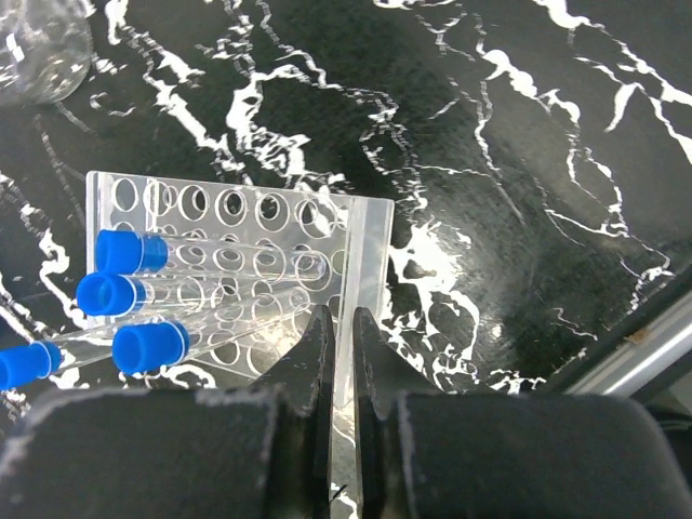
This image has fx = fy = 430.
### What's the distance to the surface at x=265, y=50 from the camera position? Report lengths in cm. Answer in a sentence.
The depth of the surface at x=265, y=50 is 20.4 cm.

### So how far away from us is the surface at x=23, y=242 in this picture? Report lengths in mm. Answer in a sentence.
The distance from the camera to the surface at x=23, y=242 is 230 mm.

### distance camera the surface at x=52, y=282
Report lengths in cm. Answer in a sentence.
The surface at x=52, y=282 has a depth from the camera of 23.3 cm.

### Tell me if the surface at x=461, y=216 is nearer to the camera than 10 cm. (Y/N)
N

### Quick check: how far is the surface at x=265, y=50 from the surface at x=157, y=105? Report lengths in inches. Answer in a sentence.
Between the surface at x=265, y=50 and the surface at x=157, y=105, the distance is 2.4 in.

